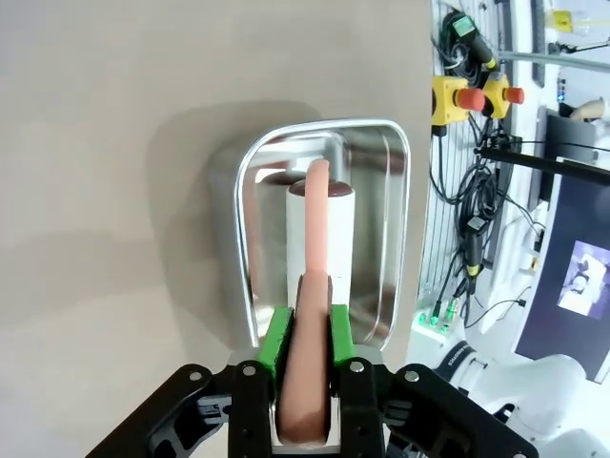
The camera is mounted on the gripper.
(1) What's the distance from my viewpoint to the point at (335, 176)?
Solution: 25.2 centimetres or so.
(2) Please report the distance between the lens and the roller handle at (316, 206).
Solution: 17.3 centimetres, roughly.
(3) I need to know which of the point at (409, 261) and the pan at (400, 239) is farther from the camera.
Solution: The farther one is the point at (409, 261).
(4) How far do you reckon the roller handle at (316, 206) is from the pan at (400, 239)?
Solution: About 9.1 centimetres.
